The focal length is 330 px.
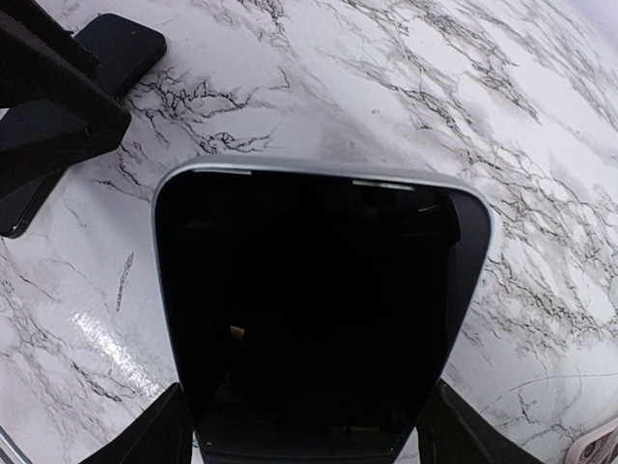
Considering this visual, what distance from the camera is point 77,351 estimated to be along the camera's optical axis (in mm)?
128

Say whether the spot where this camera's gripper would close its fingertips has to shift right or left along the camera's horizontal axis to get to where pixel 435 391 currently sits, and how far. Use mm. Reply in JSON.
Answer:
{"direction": "right", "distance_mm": 37}

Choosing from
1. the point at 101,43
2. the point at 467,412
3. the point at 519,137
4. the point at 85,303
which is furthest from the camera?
the point at 519,137

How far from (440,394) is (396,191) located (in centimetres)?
5.6

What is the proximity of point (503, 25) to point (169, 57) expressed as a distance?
0.287 metres

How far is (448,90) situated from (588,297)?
0.178 m

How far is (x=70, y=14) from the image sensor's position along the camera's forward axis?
0.571ft

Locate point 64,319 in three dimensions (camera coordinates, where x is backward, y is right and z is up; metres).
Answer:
(-0.130, -0.116, -0.044)

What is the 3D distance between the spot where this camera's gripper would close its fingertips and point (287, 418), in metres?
0.010

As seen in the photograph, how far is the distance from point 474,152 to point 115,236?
20.7 centimetres

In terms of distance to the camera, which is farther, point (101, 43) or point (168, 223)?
point (101, 43)

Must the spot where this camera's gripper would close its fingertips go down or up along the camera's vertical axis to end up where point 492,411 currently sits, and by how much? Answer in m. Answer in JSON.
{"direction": "down", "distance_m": 0.050}

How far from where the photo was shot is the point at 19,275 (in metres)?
0.131

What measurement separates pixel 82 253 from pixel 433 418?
0.533 feet

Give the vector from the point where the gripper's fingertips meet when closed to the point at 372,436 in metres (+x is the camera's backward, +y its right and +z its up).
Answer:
(-0.006, 0.024, -0.020)

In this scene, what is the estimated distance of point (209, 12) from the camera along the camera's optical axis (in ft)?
0.606

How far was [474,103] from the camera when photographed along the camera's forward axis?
0.194 metres

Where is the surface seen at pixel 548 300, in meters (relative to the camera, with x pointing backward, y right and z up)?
(-0.167, 0.157, -0.045)

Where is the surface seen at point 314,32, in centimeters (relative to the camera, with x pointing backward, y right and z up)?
(-19.0, 0.8, 12.7)

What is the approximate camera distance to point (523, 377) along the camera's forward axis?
15.3cm

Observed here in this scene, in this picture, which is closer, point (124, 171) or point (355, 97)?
point (124, 171)

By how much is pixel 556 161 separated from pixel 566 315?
0.113 metres

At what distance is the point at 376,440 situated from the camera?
0.328 ft

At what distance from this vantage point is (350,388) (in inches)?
3.57

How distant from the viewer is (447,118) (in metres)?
0.187

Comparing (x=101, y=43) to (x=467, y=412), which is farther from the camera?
(x=101, y=43)

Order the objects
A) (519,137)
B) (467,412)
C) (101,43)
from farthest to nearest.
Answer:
(519,137) → (101,43) → (467,412)
